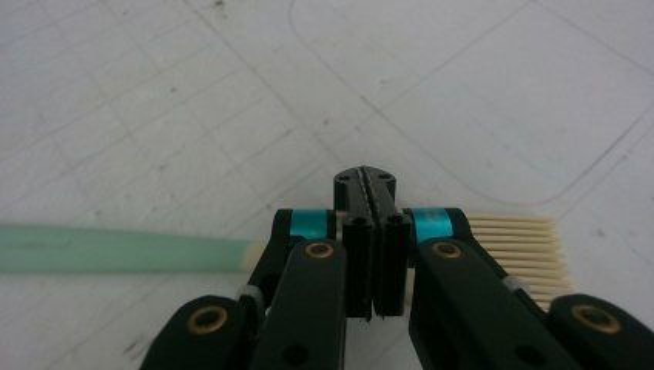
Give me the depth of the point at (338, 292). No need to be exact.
0.06 meters
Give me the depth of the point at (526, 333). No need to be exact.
0.05 meters
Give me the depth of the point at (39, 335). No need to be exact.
0.10 meters
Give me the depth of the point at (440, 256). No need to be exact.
0.07 meters
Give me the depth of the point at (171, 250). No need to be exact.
0.11 meters
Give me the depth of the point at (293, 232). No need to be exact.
0.08 meters
